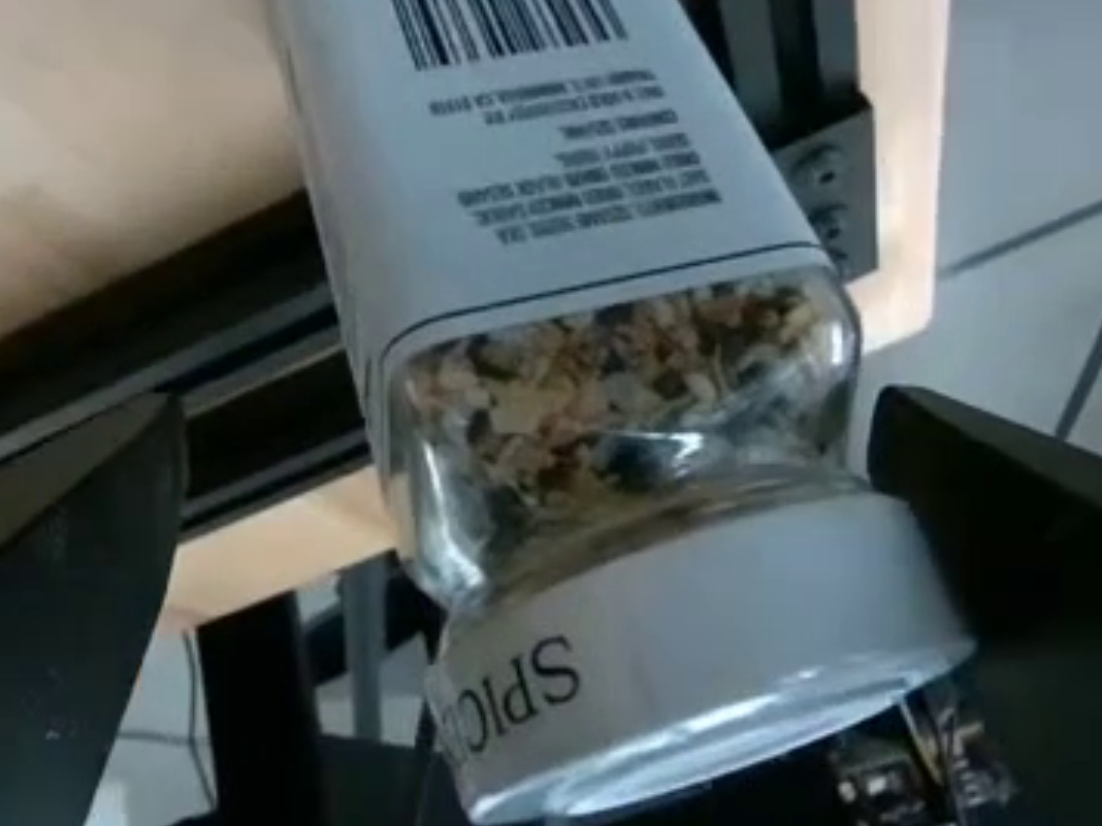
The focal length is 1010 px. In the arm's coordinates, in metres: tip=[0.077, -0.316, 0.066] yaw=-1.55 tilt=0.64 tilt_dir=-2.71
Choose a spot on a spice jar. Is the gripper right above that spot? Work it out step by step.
Spice jar: at (558, 236)
Going straight down, the gripper lands at: (390, 21)
Error right in the picture ≈ 0.002 m
Error up in the picture ≈ 0.027 m (measured in the arm's xy plane; from this camera angle, the point appears below the landing spot)
Picture right, in the arm's axes = (cos(yaw), sin(yaw)) = (cos(-1.55), sin(-1.55)) = (0.021, -1.000)
Picture up, in the arm's axes = (-sin(yaw), cos(yaw)) = (1.000, 0.021)
Move = error right × picture right + error up × picture up = 0.002 × (0.021, -1.000) + 0.027 × (1.000, 0.021) = (0.027, -0.001) m
Goal = tip + move = (0.077, -0.316) + (0.027, -0.001) = (0.104, -0.317) m
Length of the move = √(0.027² + (-0.001)²) = 0.027 m
Lined up (within 0.02 m)? 0.027 ≥ 0.02, so no
